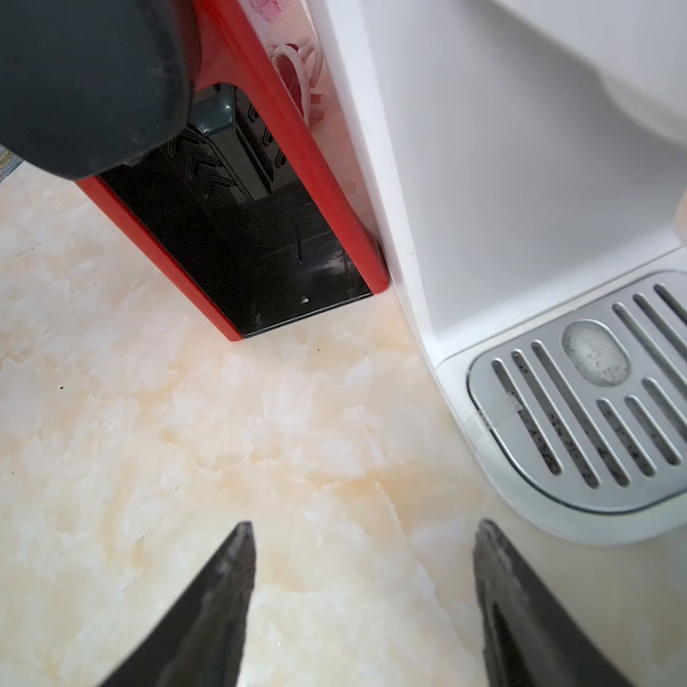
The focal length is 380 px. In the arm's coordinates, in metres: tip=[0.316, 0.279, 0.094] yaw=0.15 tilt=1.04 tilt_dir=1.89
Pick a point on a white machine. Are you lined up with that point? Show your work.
White machine: pixel (626, 397)
Spot straight below the gripper: (419, 563)
Offset right in the picture ~ 0.087 m
Offset up in the picture ~ 0.051 m
Picture right, in the arm's axes = (cos(yaw), sin(yaw)) = (cos(0.15), sin(0.15)) = (0.989, 0.149)
Picture up, in the arm's axes = (-sin(yaw), cos(yaw)) = (-0.149, 0.989)
Move = offset right * picture right + offset up * picture up = 0.087 * (0.989, 0.149) + 0.051 * (-0.149, 0.989) = (0.078, 0.063) m
Target = tip + move = (0.316, 0.279) + (0.078, 0.063) = (0.394, 0.342) m
Length of the move = sqrt(0.078**2 + 0.063**2) = 0.100 m
Lined up (within 0.02 m)? 0.100 >= 0.02, so no
